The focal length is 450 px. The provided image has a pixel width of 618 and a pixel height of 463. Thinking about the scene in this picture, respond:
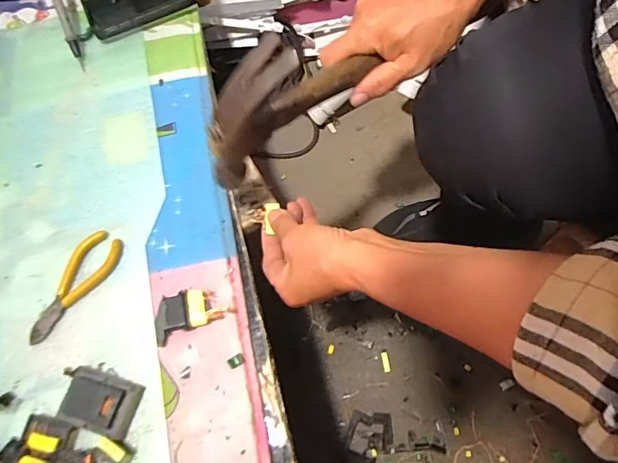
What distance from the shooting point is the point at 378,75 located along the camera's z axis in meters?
0.366

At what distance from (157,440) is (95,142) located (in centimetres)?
28.5

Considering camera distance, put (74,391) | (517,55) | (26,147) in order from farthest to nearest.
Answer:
(26,147) > (74,391) > (517,55)

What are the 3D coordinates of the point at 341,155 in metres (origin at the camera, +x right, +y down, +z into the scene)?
(0.055, -0.127, 0.755)

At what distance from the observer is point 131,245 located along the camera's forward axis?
408 millimetres

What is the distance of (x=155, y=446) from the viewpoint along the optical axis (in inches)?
13.72

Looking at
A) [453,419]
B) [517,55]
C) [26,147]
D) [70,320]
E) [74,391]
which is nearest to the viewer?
[517,55]

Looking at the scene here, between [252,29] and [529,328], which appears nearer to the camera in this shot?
[529,328]

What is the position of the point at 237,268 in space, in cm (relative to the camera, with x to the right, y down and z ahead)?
(-6.3, 3.3, 40.3)

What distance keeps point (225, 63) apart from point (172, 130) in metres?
0.357

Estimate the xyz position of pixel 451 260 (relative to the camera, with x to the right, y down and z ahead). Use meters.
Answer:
(0.097, 0.020, 0.309)

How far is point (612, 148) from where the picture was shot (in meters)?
0.310

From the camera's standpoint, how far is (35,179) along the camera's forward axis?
43.9 centimetres

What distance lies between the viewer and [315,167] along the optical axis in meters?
0.752

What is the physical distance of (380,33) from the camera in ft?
1.136

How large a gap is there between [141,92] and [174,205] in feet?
0.455

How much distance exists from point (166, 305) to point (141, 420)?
0.299 feet

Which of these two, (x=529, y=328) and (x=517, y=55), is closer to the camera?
(x=529, y=328)

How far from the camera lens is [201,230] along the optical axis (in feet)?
1.348

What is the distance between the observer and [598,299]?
23.7cm

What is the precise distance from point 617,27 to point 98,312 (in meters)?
0.406

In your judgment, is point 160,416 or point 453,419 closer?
point 160,416

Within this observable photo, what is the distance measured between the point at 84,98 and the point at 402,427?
552 mm
